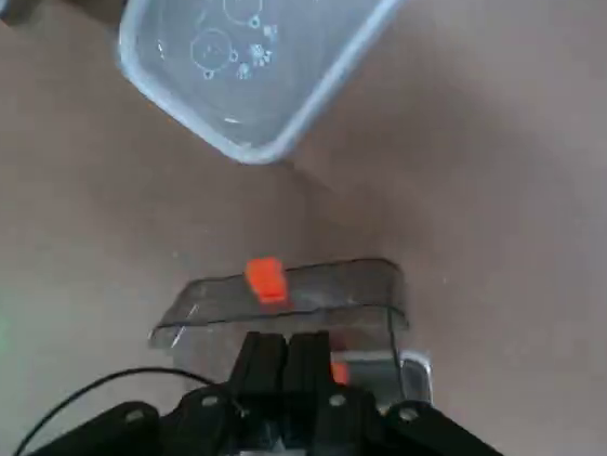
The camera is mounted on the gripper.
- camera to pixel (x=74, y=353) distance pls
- approximately 38.9 cm
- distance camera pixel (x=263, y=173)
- approximately 26.2 cm
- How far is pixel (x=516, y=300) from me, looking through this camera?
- approximately 27.4 cm
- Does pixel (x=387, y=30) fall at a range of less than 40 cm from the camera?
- yes
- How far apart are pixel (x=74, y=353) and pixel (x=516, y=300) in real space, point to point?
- approximately 37.7 cm
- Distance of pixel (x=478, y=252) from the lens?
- approximately 26.2 cm
